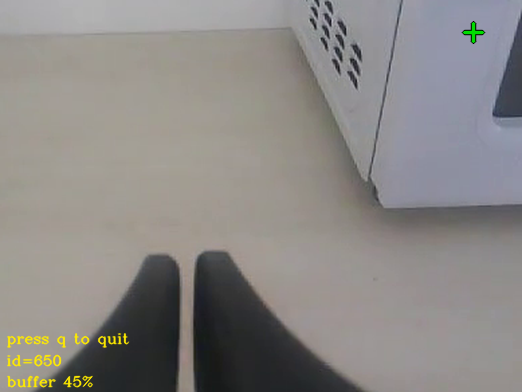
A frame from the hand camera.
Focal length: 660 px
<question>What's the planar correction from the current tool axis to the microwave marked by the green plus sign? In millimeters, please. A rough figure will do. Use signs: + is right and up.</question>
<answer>144, 8</answer>
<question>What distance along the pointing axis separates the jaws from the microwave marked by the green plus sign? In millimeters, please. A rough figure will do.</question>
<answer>240</answer>
